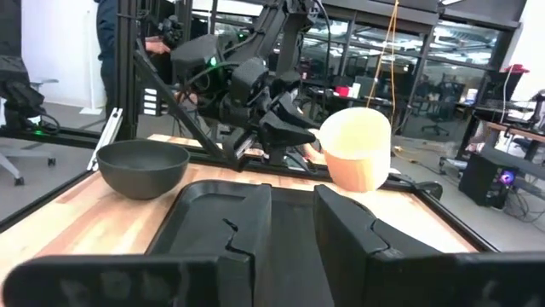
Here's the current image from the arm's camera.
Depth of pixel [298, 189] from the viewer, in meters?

0.614 meters

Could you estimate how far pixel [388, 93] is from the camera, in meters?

4.613 meters

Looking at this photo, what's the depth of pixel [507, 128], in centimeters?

327.4 centimeters

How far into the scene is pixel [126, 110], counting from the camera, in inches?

25.8 inches

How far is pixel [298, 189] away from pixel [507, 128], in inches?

151.2 inches

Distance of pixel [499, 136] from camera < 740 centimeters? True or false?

true

